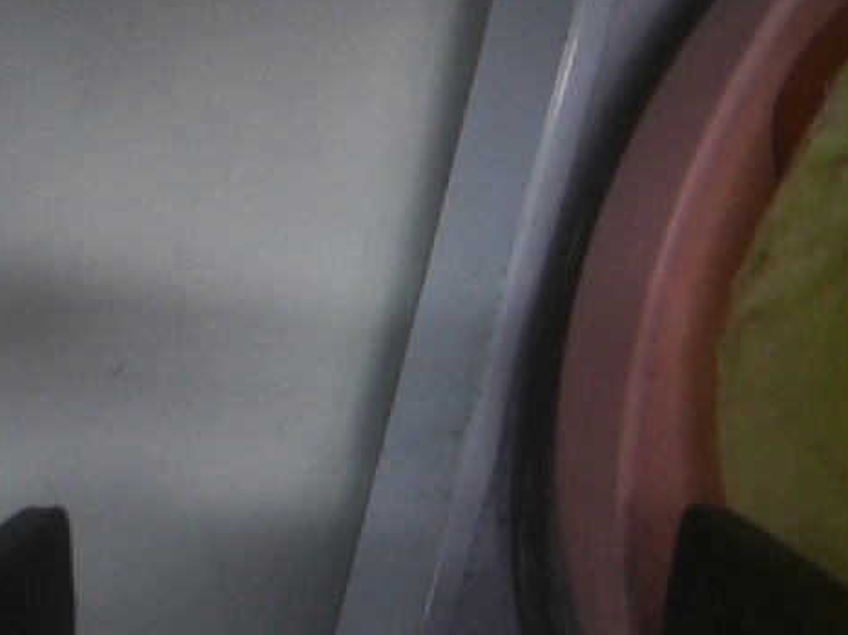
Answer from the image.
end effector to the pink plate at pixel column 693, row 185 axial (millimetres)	30
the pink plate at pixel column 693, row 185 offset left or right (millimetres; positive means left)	-47
